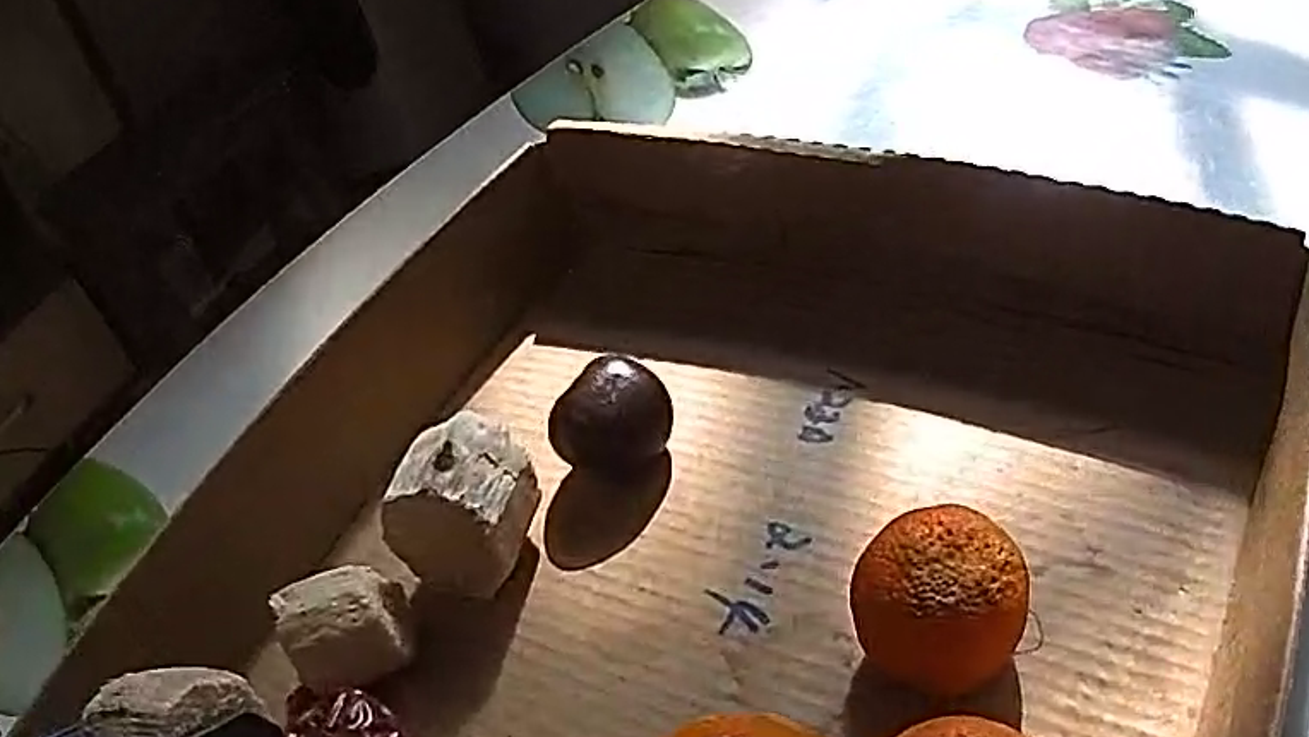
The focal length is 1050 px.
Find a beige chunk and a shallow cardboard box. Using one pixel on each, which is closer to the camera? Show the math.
Beige chunk: pixel (465, 480), depth ≈ 20.1 cm
Shallow cardboard box: pixel (864, 335), depth ≈ 24.4 cm
Comparison: 20.1 < 24.4
Closer: beige chunk
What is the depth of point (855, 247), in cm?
24.8
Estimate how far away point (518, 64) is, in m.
1.989
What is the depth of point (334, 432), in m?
0.240
